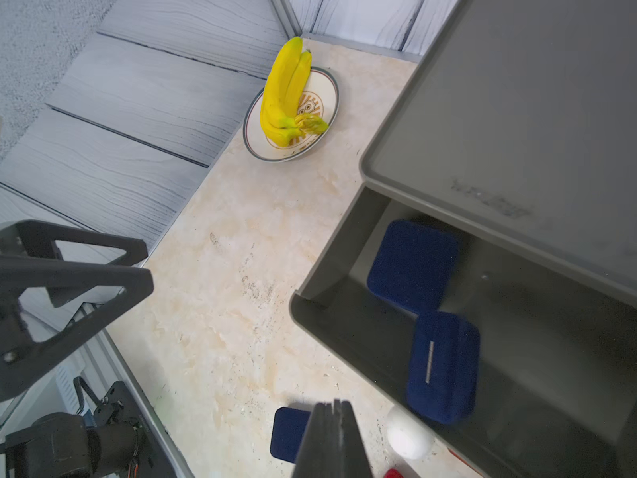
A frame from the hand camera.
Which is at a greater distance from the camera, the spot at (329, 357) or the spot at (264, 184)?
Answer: The spot at (264, 184).
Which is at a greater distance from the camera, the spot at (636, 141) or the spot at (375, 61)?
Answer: The spot at (375, 61).
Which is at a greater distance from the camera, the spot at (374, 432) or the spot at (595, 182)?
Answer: The spot at (374, 432).
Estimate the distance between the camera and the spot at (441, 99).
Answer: 177 mm.
